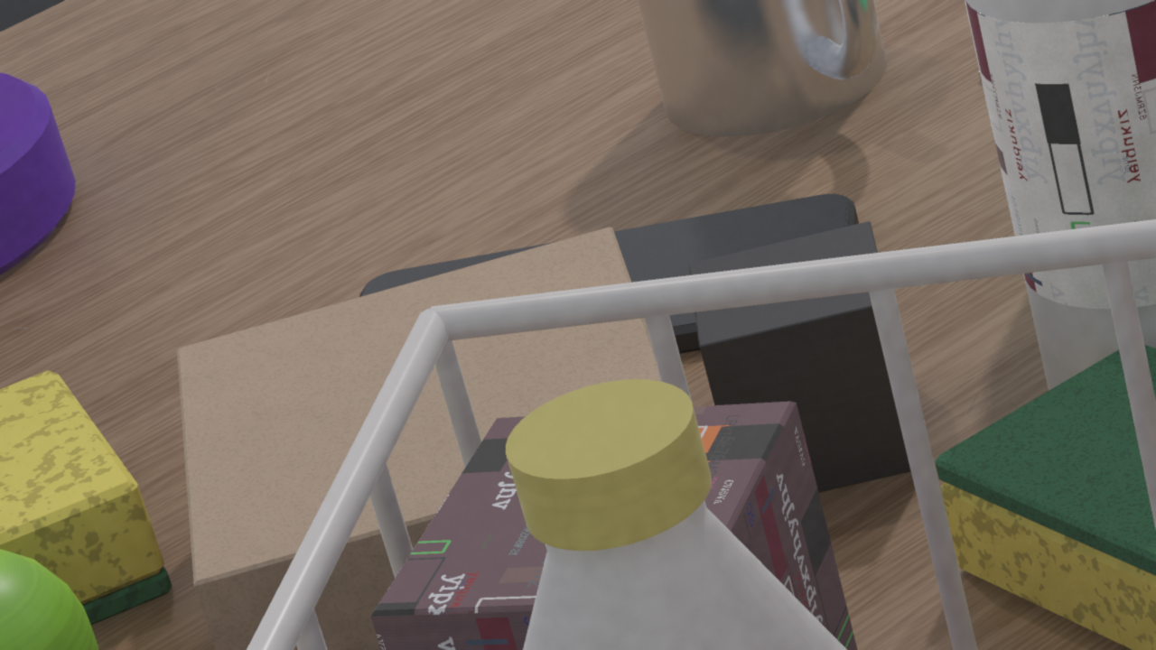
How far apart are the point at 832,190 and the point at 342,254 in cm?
15.2

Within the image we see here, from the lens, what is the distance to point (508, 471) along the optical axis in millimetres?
706

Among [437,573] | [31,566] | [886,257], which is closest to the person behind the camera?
[437,573]

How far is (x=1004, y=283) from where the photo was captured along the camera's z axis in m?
0.99

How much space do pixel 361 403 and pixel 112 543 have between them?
0.08m

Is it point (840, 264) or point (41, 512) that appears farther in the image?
point (41, 512)

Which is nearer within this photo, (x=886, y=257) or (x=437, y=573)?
(x=437, y=573)

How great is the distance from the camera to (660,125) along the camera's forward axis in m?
1.14

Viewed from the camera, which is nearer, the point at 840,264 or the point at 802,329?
the point at 840,264

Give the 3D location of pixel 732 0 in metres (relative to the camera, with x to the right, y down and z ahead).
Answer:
(0.046, -0.096, 1.100)

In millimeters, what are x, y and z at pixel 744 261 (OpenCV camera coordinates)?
(42, -16, 935)

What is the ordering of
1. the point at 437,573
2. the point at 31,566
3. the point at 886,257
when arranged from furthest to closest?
the point at 31,566
the point at 886,257
the point at 437,573

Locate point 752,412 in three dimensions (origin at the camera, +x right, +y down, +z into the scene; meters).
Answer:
(0.033, 0.016, 0.703)

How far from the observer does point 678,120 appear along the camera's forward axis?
1.14 meters

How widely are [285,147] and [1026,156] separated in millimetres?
385

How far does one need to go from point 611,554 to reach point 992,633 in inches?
11.29

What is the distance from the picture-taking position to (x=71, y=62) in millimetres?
1320

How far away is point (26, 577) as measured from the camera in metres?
0.87

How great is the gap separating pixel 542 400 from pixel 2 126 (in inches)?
13.85

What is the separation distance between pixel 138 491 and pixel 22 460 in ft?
0.14

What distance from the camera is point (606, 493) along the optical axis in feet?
1.85

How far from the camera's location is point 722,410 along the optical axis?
707 mm

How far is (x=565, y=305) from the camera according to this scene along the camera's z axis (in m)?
0.76
